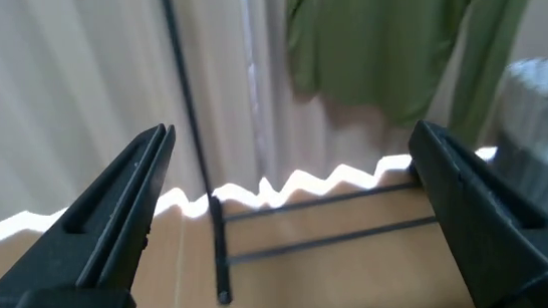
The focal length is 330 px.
[request] For the surface at x=244, y=299 and the surface at x=283, y=133, which is farther from the camera?
[reply] surface at x=283, y=133
[request] Checking: how far is the surface at x=527, y=101 from my camera right now, in inches? Number only.
[reply] 30.8
[request] Find the distance between the surface at x=314, y=232 and the surface at x=527, y=101. Report lengths in inches. Number only.
[reply] 25.9
[request] Along the viewing direction, how far away is the surface at x=381, y=125, in inches? Number only.
[reply] 42.9
[request] As seen in the photo, which lies farther from the camera: the surface at x=428, y=50 or the surface at x=314, y=232?
[reply] surface at x=314, y=232
[request] Estimate the camera's range to the surface at x=283, y=176. Report lengths in inches. Number only.
[reply] 45.3
